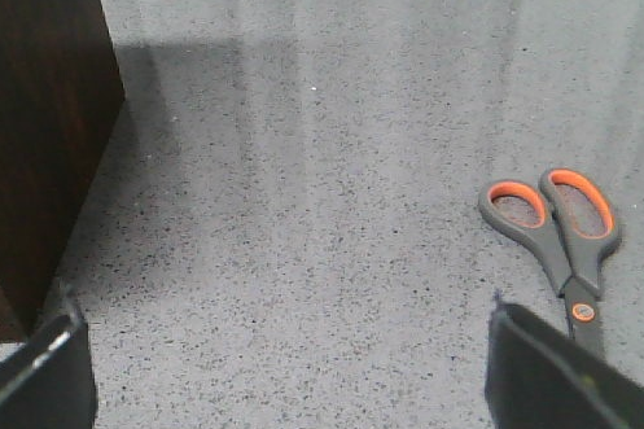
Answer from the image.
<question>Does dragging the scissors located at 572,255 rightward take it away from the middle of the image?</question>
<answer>yes</answer>
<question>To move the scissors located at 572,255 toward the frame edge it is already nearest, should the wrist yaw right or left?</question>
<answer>left</answer>
